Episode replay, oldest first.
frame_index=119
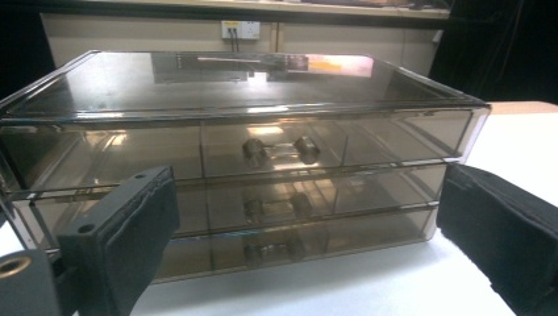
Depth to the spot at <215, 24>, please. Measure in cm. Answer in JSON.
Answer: {"estimate_cm": 122}
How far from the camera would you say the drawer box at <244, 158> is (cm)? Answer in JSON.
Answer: {"estimate_cm": 14}
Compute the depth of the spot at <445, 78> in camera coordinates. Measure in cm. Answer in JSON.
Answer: {"estimate_cm": 134}
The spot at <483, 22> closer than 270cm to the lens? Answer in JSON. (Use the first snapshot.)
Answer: {"estimate": true}
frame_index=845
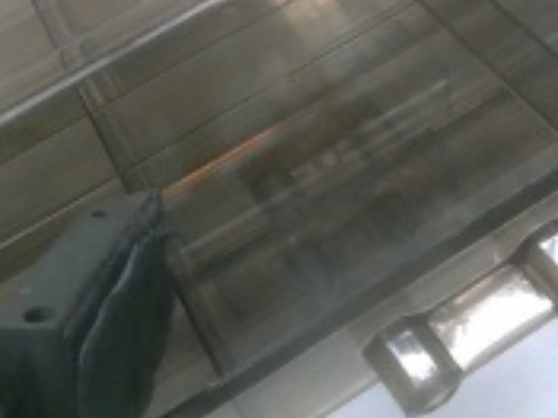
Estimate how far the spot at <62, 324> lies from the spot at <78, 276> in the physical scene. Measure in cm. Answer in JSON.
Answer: {"estimate_cm": 1}
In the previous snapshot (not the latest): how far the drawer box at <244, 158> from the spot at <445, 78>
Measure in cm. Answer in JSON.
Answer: {"estimate_cm": 150}
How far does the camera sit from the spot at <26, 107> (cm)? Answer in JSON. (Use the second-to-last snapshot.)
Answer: {"estimate_cm": 12}
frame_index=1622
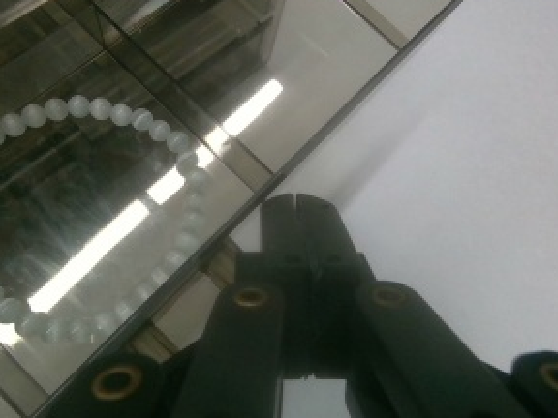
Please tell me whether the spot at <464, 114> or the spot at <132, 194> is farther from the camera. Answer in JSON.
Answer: {"estimate": "spot at <464, 114>"}
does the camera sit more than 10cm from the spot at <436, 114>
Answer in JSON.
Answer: {"estimate": true}
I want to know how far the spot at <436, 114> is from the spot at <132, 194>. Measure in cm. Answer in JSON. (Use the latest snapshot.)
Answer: {"estimate_cm": 16}
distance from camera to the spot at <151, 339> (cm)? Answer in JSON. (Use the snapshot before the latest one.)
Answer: {"estimate_cm": 9}
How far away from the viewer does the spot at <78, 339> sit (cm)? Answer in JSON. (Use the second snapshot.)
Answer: {"estimate_cm": 7}
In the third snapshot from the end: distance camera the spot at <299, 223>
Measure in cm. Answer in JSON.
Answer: {"estimate_cm": 16}
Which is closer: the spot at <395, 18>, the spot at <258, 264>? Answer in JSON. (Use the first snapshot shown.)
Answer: {"estimate": "spot at <258, 264>"}
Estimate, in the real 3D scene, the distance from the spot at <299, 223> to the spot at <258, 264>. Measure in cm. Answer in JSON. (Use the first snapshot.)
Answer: {"estimate_cm": 4}
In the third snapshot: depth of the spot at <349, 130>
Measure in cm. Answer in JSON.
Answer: {"estimate_cm": 21}
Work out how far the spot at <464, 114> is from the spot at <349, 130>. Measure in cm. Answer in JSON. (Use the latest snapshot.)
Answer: {"estimate_cm": 7}
